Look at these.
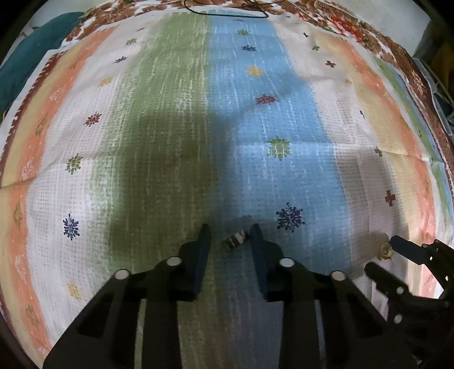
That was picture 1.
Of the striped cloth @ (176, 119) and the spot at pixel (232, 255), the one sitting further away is the striped cloth @ (176, 119).
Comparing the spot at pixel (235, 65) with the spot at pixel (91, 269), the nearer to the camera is the spot at pixel (91, 269).
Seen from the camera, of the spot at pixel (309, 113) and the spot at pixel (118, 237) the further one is the spot at pixel (309, 113).
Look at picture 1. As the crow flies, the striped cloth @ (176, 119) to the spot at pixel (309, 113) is 13 cm.
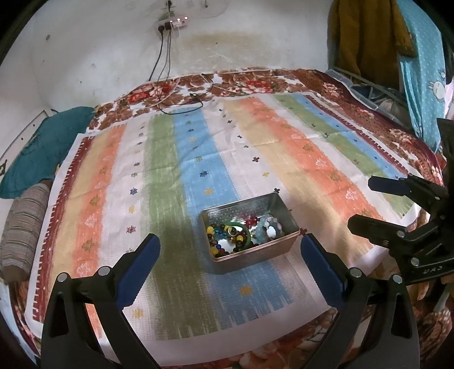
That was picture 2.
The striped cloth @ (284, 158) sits 46 cm from the camera.
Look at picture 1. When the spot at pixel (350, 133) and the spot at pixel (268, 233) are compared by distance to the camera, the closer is the spot at pixel (268, 233).
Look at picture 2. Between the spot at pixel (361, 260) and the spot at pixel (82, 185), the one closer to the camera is the spot at pixel (361, 260).
